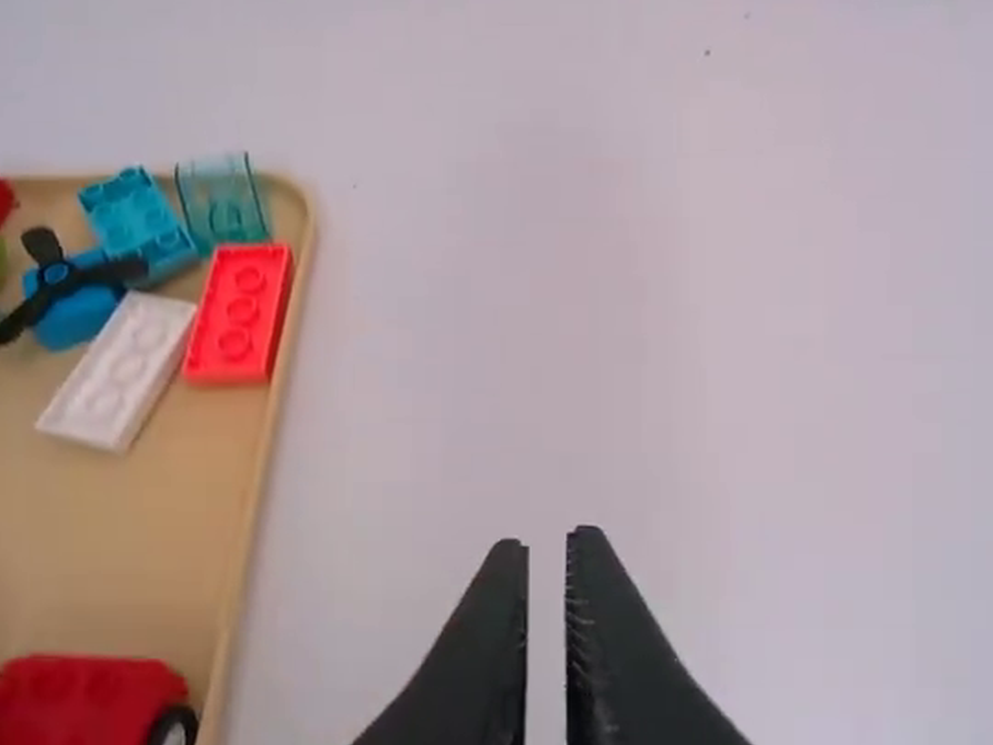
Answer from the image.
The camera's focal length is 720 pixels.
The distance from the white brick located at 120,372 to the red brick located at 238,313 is 2 inches.
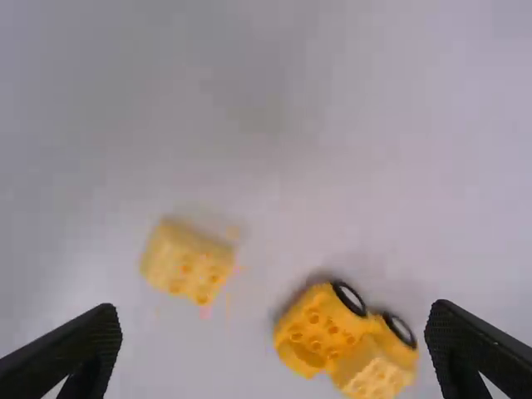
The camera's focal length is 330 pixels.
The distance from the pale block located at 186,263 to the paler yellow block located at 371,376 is 5 inches.
